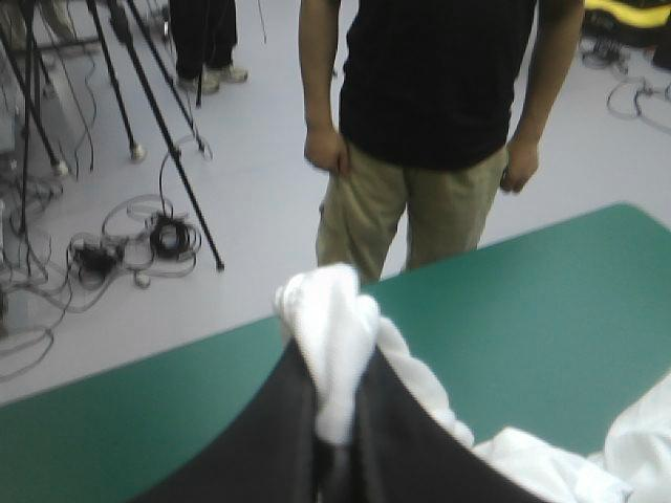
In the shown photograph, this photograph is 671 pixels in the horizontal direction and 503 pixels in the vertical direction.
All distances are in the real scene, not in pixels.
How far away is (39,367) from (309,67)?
1.367 m

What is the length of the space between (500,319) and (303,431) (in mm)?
708

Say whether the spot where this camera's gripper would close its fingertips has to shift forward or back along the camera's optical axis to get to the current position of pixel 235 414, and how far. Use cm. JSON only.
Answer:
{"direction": "forward", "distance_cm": 51.9}

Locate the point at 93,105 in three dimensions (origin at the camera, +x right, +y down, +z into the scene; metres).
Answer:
(-1.347, -0.686, 2.969)

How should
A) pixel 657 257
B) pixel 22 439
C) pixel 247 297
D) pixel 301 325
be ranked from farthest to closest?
pixel 247 297, pixel 657 257, pixel 22 439, pixel 301 325

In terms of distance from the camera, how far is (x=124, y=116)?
2.458 metres

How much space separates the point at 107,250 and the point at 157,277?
0.253m

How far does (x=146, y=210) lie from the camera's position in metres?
2.243

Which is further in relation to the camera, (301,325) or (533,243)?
(533,243)

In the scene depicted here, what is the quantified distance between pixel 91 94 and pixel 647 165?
9.729 ft

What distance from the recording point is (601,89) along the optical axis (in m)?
2.951

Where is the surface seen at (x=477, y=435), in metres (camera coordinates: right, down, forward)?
(0.169, 0.243, 0.605)

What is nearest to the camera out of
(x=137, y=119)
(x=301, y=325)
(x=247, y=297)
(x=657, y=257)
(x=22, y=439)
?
(x=301, y=325)

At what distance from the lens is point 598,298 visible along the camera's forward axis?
75.8 cm

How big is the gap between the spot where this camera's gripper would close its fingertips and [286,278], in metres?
1.819

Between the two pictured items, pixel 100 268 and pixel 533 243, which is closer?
pixel 533 243

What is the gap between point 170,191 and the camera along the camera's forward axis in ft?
7.636

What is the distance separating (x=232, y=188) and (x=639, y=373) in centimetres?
191.5

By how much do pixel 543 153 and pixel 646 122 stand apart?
2.159 feet

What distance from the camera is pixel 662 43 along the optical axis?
10.480 ft

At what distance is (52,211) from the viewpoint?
7.435ft

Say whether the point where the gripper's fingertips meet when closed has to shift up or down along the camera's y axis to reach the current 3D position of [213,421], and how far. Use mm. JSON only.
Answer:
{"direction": "down", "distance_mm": 206}

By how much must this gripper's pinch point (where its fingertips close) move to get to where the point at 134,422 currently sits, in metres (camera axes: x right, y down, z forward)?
(-0.240, 0.208, 0.514)

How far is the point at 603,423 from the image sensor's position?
0.611 meters

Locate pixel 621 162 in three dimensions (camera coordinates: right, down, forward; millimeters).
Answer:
(1336, -290, 2415)

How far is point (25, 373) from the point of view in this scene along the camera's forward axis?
65.10 inches
